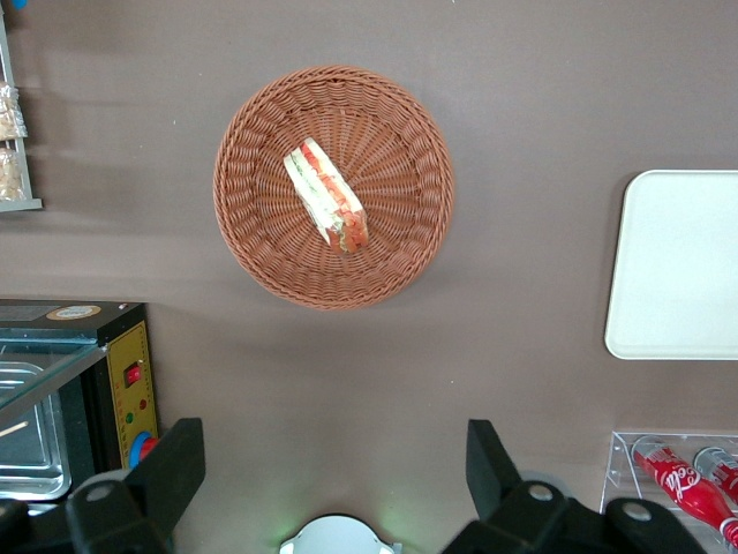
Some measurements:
cream tray visible? (yes/no)
yes

Find the round reddish-brown basket. Give the pixel, then the depth in centimeters. Write "skip" for anything that's not in the picture.
<254, 230>, 58.8 cm

Give the pixel coordinates of a sandwich. Write "skip" for anything that's not in the picture.
<328, 210>

